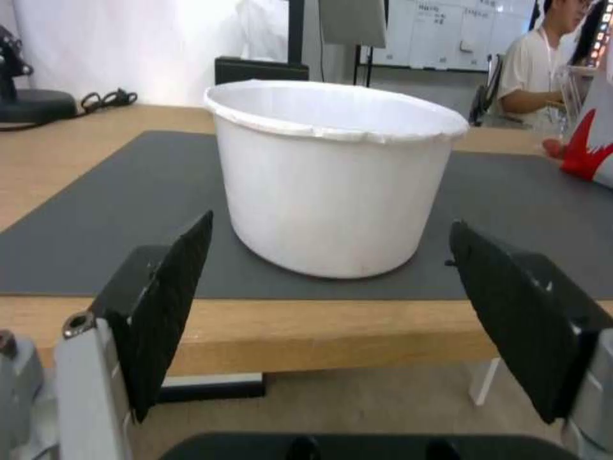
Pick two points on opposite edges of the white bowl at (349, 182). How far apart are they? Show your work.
True size: about 17.3 cm
Edges: (222, 169), (436, 191)
Size in pixels = sqrt((436 - 222)^2 + (191 - 169)^2) = 215 px
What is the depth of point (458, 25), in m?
2.724
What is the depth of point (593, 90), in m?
0.507
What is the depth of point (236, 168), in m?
0.234
